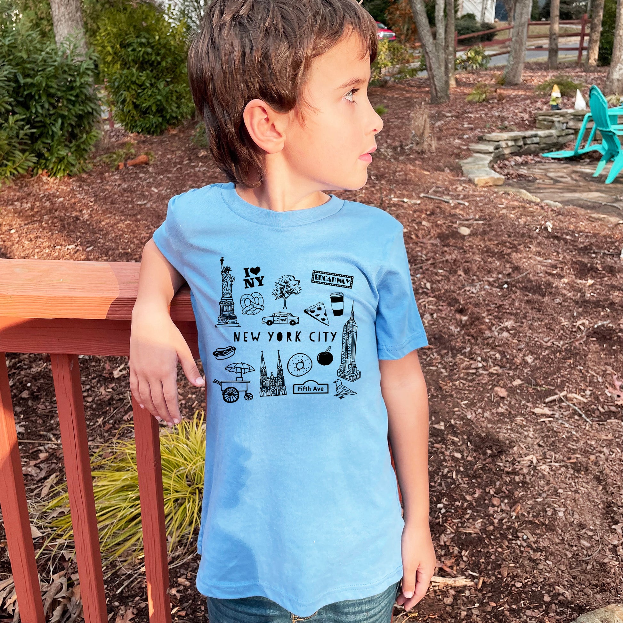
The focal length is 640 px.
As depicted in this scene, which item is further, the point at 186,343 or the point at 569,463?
the point at 569,463

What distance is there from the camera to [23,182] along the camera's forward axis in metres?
6.73

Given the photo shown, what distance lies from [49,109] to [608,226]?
566 centimetres

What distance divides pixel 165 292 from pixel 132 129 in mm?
8903

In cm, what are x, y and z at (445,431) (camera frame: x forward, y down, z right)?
(309, 58, 64)

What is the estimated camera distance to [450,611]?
2145 mm

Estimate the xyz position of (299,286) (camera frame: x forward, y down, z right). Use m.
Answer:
(1.21, -0.05, -0.02)

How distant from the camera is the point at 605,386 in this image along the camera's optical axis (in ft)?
11.0

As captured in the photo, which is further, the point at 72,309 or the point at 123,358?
the point at 123,358

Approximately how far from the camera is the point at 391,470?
4.31 feet

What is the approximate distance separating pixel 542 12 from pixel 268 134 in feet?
119

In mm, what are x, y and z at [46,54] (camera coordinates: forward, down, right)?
(6895, -2764, -2853)

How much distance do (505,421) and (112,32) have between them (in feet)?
27.5

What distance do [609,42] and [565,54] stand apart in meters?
4.86

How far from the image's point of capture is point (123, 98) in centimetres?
942

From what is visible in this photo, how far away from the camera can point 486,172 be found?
7.25 m

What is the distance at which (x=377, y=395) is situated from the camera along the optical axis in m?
1.27

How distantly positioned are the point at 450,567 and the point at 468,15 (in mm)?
29027

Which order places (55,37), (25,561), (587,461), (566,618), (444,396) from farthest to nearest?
(55,37) > (444,396) > (587,461) > (566,618) > (25,561)

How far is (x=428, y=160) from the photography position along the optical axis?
307 inches

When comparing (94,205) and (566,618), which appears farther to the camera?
(94,205)

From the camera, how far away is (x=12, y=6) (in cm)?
968

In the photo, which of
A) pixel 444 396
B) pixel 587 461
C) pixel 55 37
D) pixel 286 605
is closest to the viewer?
pixel 286 605
